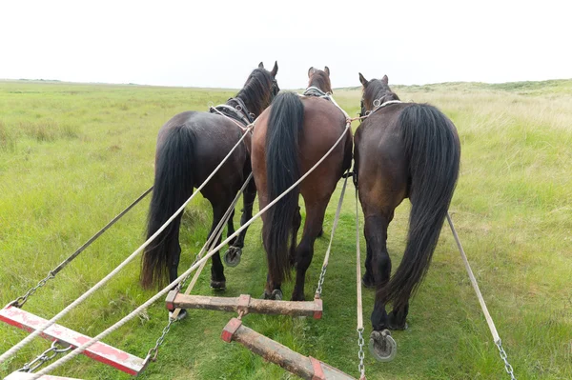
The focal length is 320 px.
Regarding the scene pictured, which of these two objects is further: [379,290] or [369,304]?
[369,304]

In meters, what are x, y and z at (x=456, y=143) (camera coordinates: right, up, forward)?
(1.26, 0.35, 2.35)

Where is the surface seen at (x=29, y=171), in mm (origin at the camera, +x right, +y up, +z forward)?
(-5237, 369, 6469)

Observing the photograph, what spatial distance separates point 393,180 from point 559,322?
188cm

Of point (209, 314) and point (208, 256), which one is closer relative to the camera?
point (208, 256)

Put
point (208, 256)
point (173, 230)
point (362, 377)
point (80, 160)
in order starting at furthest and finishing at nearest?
point (80, 160), point (173, 230), point (208, 256), point (362, 377)

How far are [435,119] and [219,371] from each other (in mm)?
2517

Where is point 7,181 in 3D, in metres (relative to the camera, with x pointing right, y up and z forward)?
(-5.06, 0.16, 5.75)

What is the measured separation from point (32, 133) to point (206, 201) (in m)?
7.93

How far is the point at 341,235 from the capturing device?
4785mm

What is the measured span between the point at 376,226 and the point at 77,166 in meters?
7.07

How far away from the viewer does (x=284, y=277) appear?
2.88 meters

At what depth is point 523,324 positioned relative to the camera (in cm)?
270

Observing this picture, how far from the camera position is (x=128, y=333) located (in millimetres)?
2805

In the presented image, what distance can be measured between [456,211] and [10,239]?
636 centimetres

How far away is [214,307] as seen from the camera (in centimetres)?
200

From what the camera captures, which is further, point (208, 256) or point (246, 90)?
point (246, 90)

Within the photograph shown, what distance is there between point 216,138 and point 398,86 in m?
76.9

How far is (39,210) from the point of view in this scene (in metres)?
4.66

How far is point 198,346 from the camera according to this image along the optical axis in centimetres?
271

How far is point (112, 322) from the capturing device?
289 centimetres

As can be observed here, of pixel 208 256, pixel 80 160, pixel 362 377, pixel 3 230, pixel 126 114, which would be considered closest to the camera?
pixel 362 377

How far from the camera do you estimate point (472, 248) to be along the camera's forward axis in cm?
411
